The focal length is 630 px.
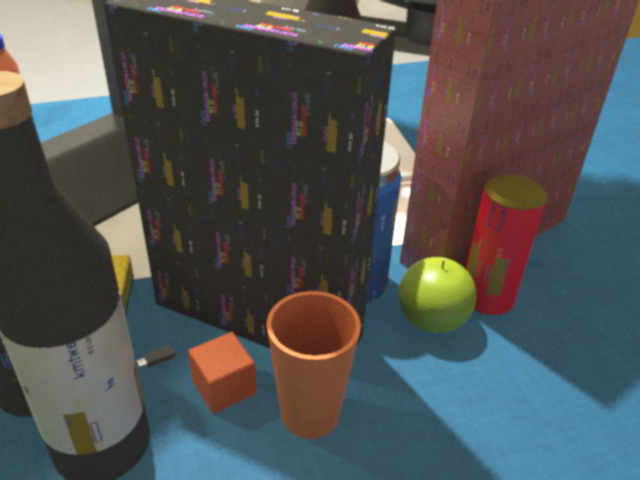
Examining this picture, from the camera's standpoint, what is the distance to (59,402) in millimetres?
405

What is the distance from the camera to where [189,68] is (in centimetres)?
43.6

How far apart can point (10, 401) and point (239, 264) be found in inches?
8.24

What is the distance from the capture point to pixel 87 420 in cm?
42.1

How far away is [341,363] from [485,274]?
20.8 cm

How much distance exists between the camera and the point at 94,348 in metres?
0.390

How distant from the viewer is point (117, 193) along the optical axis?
29.65 inches

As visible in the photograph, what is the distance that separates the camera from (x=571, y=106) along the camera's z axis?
2.030ft

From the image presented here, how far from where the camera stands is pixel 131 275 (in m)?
0.633

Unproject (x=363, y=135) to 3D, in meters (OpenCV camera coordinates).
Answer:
(0.029, -0.069, 0.416)

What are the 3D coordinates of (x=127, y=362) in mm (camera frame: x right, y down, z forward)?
(-132, 84, 430)

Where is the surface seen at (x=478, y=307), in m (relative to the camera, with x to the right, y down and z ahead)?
(0.153, 0.065, 0.616)

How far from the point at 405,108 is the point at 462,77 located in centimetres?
45.7

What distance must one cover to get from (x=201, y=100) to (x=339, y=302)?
0.588 ft

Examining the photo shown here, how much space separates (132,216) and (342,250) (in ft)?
1.150

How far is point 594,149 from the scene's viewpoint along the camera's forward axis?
2.912ft

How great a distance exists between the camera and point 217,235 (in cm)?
52.1

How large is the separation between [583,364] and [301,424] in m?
0.268
